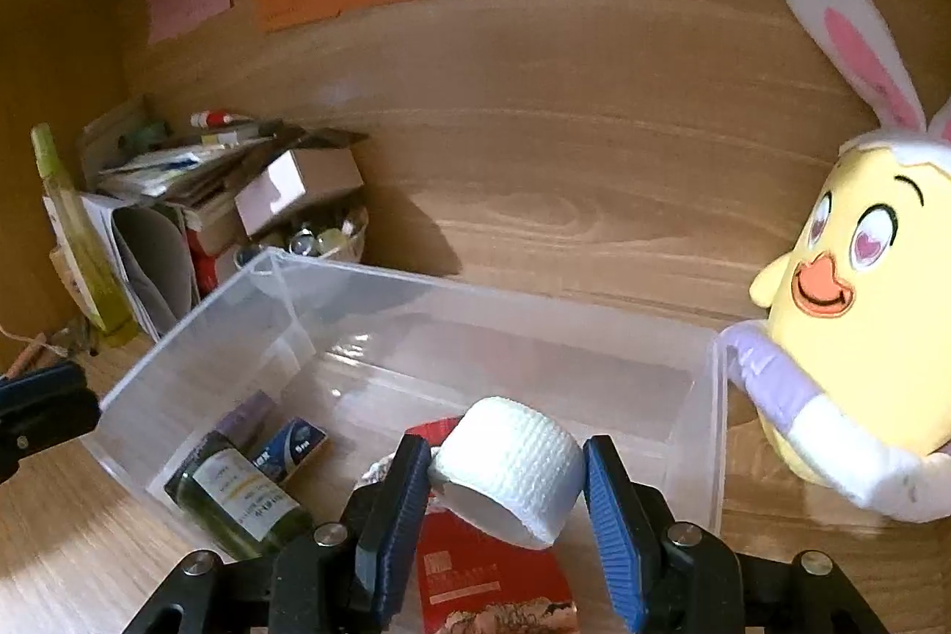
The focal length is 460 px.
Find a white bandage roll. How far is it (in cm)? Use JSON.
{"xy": [511, 475], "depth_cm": 10.2}
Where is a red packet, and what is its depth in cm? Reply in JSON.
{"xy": [497, 592], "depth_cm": 14.6}
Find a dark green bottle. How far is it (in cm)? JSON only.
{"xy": [240, 504], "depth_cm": 15.4}
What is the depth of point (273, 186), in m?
0.27
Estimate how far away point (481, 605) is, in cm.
14.2
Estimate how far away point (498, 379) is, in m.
0.24
